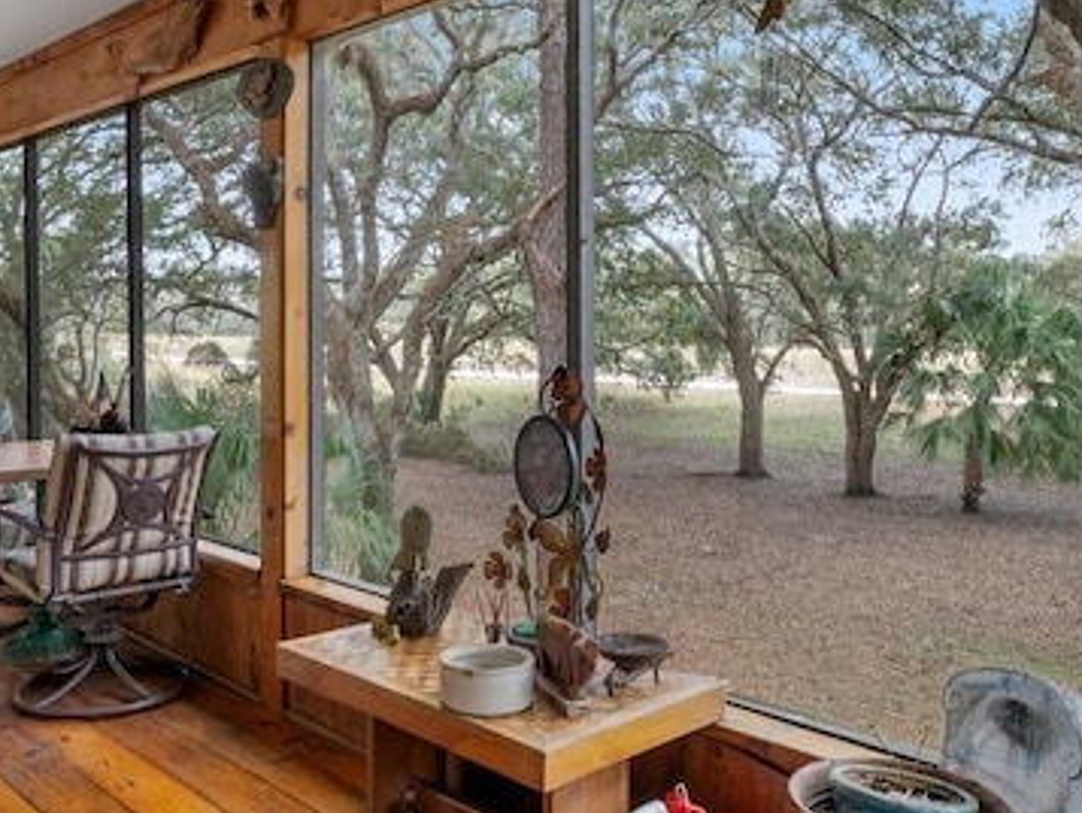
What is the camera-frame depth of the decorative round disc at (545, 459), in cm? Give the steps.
Opposite edges: (542, 412), (548, 519)
Actual size parallel to the image plane ≈ 23.7 cm
Apparent size = √((548 − 542)² + (519 − 412)²) = 107 px
Focal length ≈ 1060 px
Depth = focal length × actual size / apparent size = 1060 × 23.7 / 107 = 234.8 cm
